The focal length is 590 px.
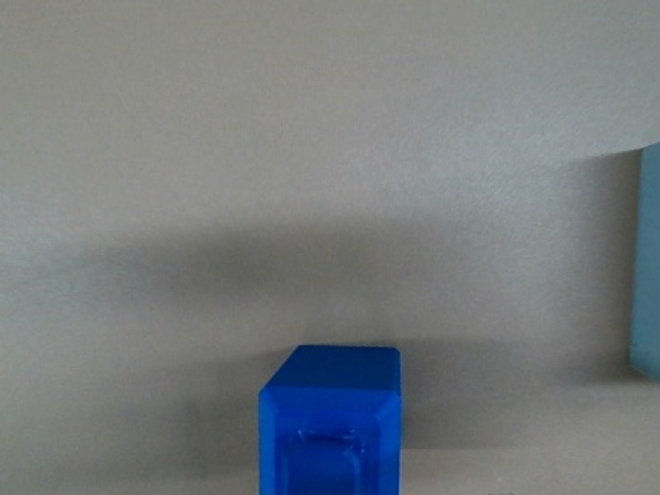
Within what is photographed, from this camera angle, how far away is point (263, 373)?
25.8 centimetres

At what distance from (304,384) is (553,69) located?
0.161m

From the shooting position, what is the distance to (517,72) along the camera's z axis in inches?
9.51

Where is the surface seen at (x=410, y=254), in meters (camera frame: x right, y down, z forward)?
(0.034, 0.003, 0.249)

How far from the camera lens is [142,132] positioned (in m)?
0.260

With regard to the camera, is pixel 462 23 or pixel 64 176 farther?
pixel 64 176

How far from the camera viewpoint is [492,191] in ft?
0.802

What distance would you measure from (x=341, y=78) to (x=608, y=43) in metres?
0.109

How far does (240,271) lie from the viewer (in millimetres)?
257

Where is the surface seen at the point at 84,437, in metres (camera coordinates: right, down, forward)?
(-0.112, 0.087, 0.268)

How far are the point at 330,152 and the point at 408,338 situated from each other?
3.38 inches

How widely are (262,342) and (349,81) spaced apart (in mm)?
117

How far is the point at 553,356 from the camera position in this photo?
9.58 inches

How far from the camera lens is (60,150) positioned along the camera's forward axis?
264 mm

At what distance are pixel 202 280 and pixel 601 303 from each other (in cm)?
17.0

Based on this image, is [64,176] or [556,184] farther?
[64,176]

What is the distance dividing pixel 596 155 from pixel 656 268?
0.052 meters

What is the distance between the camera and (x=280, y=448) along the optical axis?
0.600 ft

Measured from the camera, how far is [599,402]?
242mm

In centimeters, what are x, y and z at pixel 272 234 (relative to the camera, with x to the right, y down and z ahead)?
(-2.4, -0.5, 25.5)
